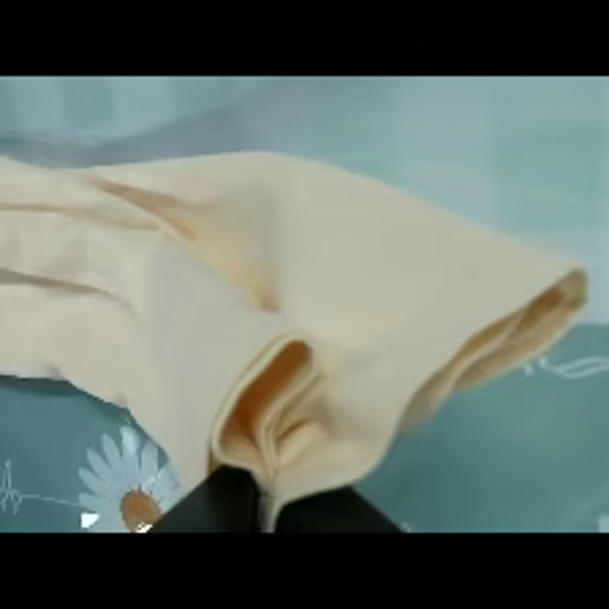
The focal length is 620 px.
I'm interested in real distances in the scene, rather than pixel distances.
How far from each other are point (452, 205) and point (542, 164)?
3.9 centimetres

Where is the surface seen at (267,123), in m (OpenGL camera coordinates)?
(0.002, 0.109, -0.315)

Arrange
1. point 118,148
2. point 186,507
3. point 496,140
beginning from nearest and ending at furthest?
point 186,507 → point 496,140 → point 118,148

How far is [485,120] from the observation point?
0.26 metres

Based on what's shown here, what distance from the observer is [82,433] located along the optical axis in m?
0.45

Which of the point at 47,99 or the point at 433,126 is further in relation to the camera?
the point at 47,99

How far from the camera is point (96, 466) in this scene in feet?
1.47

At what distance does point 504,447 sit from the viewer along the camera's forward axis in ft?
0.95

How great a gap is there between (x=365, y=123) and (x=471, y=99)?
48 millimetres

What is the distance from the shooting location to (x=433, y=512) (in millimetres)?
315

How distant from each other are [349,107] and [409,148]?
0.04 metres

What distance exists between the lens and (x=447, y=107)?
0.884ft

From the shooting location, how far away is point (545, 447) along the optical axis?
0.28 m

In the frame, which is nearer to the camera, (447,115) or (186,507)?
(186,507)

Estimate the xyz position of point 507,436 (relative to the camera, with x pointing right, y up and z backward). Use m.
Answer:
(0.112, -0.045, -0.289)

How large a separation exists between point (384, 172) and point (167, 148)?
12.8 cm

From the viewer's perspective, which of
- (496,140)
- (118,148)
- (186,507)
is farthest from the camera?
(118,148)

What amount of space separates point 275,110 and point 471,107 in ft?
0.31

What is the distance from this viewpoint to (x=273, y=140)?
0.32m

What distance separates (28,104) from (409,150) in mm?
244

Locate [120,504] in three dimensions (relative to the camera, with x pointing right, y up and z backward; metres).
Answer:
(-0.102, -0.118, -0.443)

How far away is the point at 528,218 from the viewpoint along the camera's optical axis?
0.27 metres
